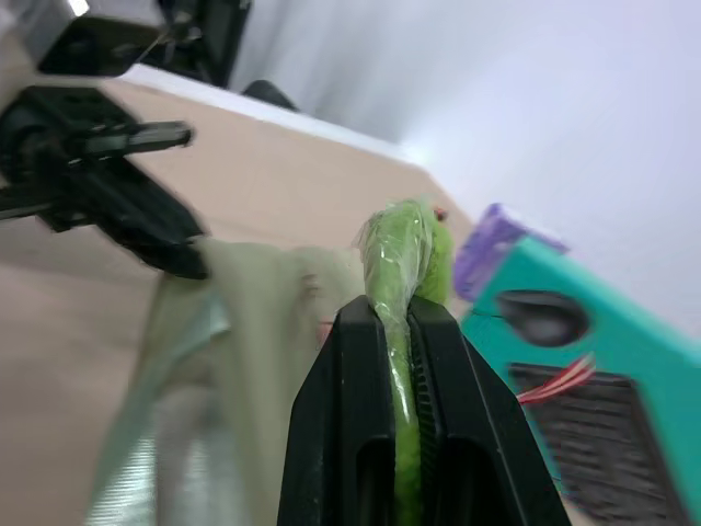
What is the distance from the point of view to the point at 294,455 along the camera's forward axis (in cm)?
5.7

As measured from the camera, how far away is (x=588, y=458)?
336 millimetres

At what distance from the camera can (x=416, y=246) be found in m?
0.092

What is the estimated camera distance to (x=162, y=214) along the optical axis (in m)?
0.193

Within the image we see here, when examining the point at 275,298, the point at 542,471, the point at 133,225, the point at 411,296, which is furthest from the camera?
the point at 133,225

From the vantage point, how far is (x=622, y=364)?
31.0cm

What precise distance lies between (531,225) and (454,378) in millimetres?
514

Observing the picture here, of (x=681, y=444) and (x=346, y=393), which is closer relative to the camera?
(x=346, y=393)

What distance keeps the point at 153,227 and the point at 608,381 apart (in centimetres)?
32.4

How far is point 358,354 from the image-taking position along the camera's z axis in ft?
0.226

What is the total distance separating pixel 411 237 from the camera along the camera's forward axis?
90 millimetres

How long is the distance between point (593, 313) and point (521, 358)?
0.064m

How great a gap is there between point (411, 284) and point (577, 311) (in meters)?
0.279

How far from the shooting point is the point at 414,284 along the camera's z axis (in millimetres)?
91

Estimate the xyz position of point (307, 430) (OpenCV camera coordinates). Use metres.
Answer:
(-0.005, 0.024, 0.060)

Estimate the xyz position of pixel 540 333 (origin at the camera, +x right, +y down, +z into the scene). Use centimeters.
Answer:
(15.2, 5.5, 33.2)

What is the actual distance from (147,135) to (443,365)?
0.182 metres

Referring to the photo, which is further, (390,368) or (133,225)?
(133,225)

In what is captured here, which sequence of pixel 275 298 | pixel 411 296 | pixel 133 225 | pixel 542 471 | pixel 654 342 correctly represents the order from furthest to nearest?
1. pixel 654 342
2. pixel 133 225
3. pixel 275 298
4. pixel 411 296
5. pixel 542 471

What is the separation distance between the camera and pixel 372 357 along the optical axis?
6.8 centimetres

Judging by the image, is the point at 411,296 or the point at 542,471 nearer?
the point at 542,471

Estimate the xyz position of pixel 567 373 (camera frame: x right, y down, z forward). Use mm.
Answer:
(172, 85, 328)

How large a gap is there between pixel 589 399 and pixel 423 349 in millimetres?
320
